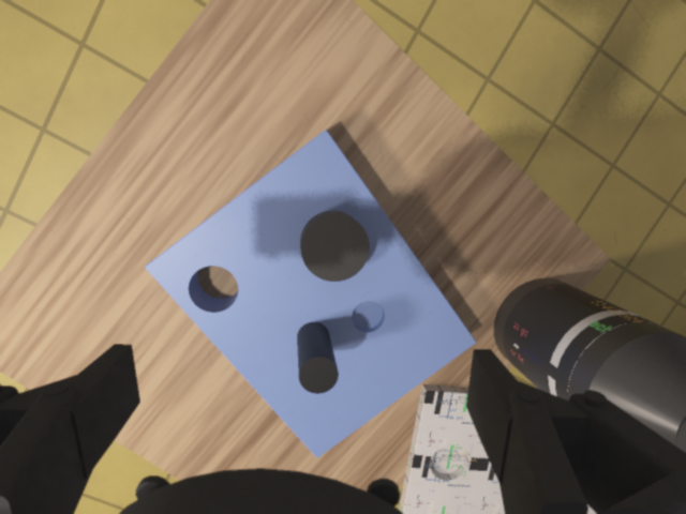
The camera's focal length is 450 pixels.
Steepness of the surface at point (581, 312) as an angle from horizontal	90 deg
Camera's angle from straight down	14 deg
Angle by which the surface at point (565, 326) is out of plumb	0 deg
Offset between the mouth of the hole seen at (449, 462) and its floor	7 millimetres
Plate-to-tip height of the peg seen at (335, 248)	17 millimetres
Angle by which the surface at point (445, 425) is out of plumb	90 deg
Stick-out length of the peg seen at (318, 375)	50 millimetres
